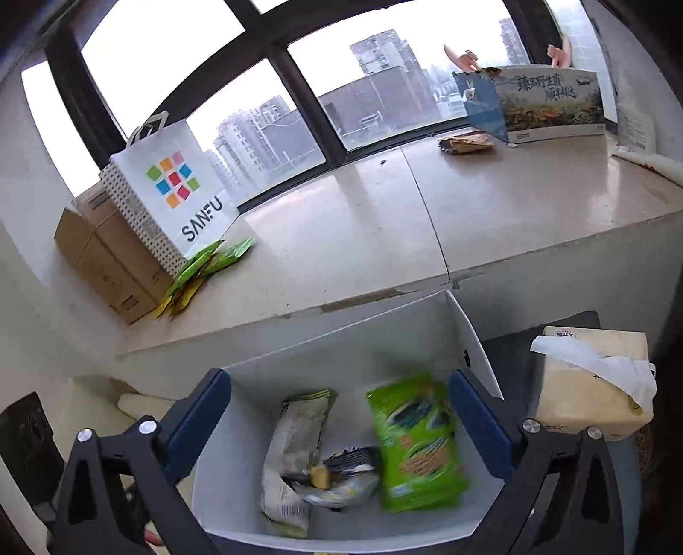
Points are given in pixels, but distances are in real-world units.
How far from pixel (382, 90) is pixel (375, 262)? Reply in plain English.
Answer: Taking depth into account, pixel (375, 262) and pixel (382, 90) are 57.3 centimeters apart.
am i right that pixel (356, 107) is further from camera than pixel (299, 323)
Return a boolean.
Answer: True
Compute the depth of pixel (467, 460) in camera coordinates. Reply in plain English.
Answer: The camera sees pixel (467, 460) at a depth of 18.6 centimeters.
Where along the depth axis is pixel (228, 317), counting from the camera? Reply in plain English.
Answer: Relative to the camera, pixel (228, 317) sits at a depth of 35.9 centimeters.
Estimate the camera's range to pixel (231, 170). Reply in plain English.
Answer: From the viewpoint of this photo, pixel (231, 170) is 74.9 centimeters away.
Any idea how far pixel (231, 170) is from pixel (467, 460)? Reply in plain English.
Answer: The direct distance between pixel (231, 170) and pixel (467, 460) works out to 92.7 centimeters.
